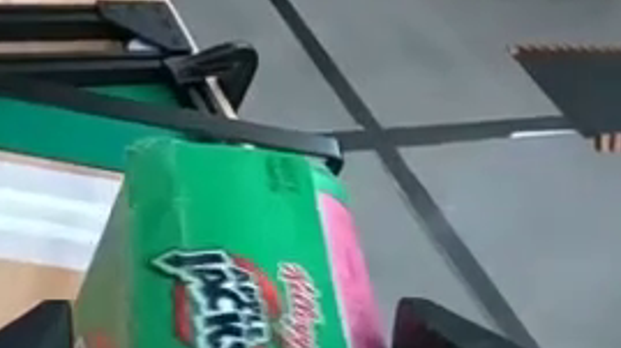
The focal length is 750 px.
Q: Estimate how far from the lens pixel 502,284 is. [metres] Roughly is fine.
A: 1.8
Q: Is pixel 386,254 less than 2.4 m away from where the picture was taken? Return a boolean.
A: True
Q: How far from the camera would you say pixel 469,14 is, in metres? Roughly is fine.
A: 2.7
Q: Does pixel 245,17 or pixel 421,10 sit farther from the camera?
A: pixel 421,10
